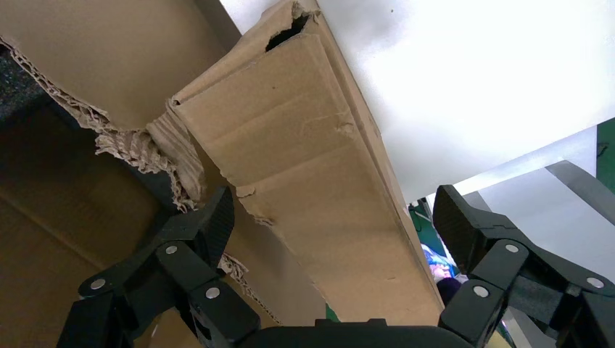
how far away is the spot at pixel (470, 140) from the spot at pixel (513, 131)
(Unit: inches) A rough figure will do. Reply in plain English.
=> Around 2 inches, point to point.
How far would I have to move to get from the spot at pixel (201, 281) to the spot at pixel (482, 327) in a straight line, in inches? A rough figure will do. Reply in plain English.
=> Around 3 inches.
Estimate how far from the lens the spot at pixel (357, 27) is. (Unit: inches) A rough figure will do. Reply in plain English.
=> I'd say 12 inches.
How much farther into the scene does the spot at pixel (513, 131) lie than the spot at pixel (201, 281), in inches? A rough figure will do. Reply in plain English.
=> Roughly 10 inches farther from the camera.
How far into the scene is the spot at pixel (482, 327), counting from the camera, in inches? A rough figure will do. Reply in plain English.
=> The depth is 3 inches.
At what distance from the camera does the spot at pixel (470, 140) appear, in inches? A rough figure will do. Reply in plain English.
=> It's about 15 inches away.
In this image, which is closer: the spot at pixel (203, 47) or the spot at pixel (84, 332)? Reply in plain English.
=> That's the spot at pixel (84, 332).
Quick check: how far is the spot at pixel (357, 27) from the spot at pixel (84, 332), in inches? A rough figure will do. Reply in plain English.
=> approx 12 inches
